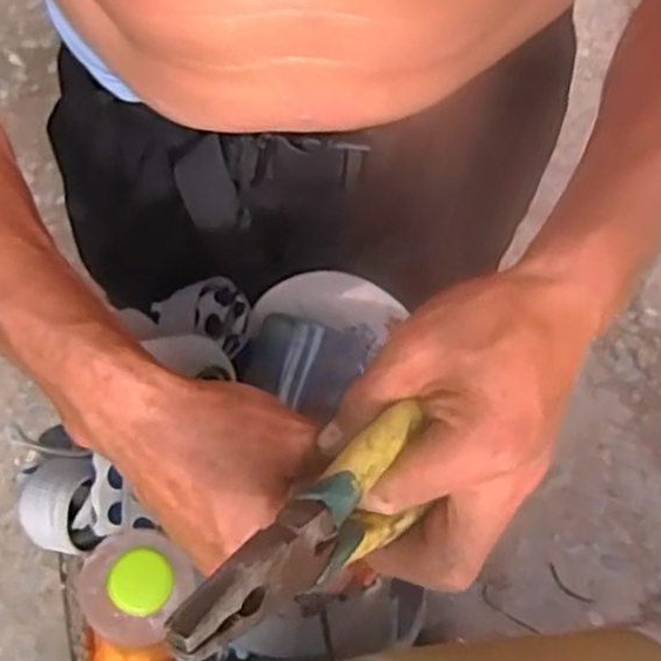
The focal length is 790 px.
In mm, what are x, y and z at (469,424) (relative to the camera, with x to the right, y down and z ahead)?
(51, 36, 306)

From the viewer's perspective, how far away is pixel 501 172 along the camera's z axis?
1.740ft

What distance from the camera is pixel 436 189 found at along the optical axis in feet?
1.588

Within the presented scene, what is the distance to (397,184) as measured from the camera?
18.06 inches

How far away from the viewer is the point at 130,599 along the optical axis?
0.376 metres

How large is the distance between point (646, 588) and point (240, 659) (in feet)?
3.333

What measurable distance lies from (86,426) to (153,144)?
0.685 ft

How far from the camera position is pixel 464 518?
0.322 meters

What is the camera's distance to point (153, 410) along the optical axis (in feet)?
1.068

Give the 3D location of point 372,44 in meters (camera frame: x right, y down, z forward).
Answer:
(0.017, -0.128, 0.359)

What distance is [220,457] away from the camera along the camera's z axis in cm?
32.7

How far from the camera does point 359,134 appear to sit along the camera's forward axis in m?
0.417

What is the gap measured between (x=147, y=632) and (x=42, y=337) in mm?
307

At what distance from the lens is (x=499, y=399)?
12.17 inches

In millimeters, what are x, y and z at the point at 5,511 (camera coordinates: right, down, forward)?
(-556, 307, 1290)

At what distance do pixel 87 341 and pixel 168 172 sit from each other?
189 mm

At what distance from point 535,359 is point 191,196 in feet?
0.752
